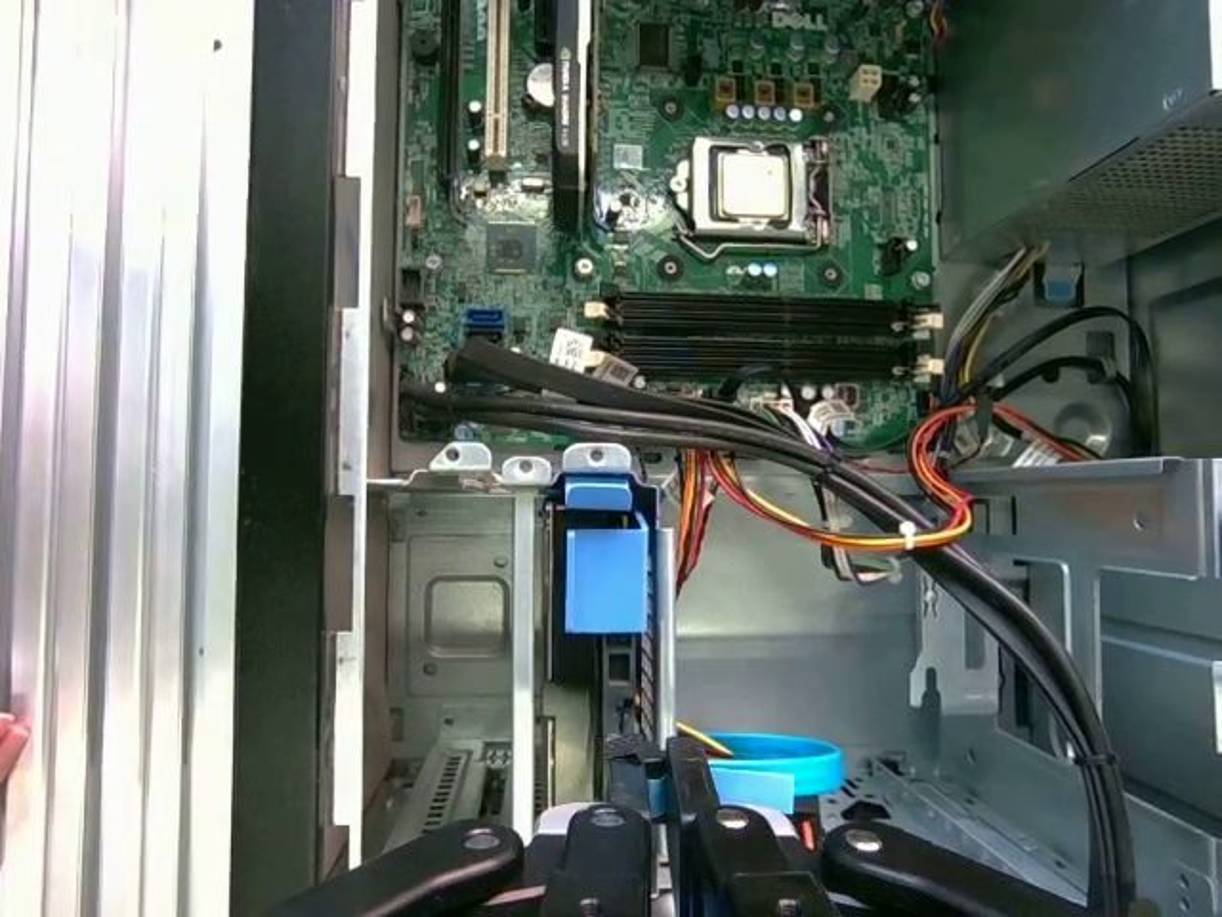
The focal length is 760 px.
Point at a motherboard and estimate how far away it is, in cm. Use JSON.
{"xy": [673, 195], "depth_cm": 34.1}
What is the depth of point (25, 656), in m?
0.323
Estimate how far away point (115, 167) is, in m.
0.337
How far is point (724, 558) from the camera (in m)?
0.351
